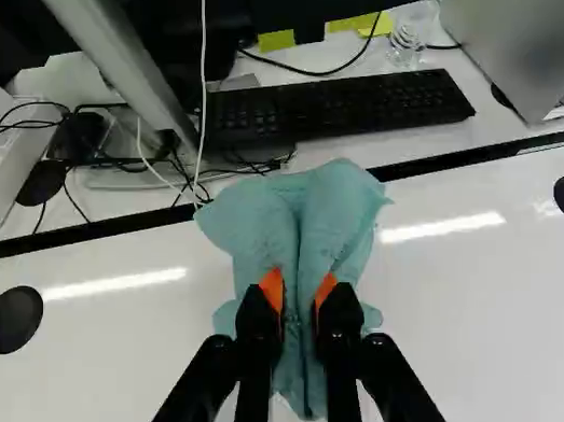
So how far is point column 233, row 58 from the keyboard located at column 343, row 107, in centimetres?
25.7 centimetres.
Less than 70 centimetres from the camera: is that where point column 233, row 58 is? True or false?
True.
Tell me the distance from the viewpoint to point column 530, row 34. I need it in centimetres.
36.6 centimetres.
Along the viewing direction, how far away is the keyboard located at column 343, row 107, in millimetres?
425 millimetres.
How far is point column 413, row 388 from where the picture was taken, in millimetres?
92 millimetres.
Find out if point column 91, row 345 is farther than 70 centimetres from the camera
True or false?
False.
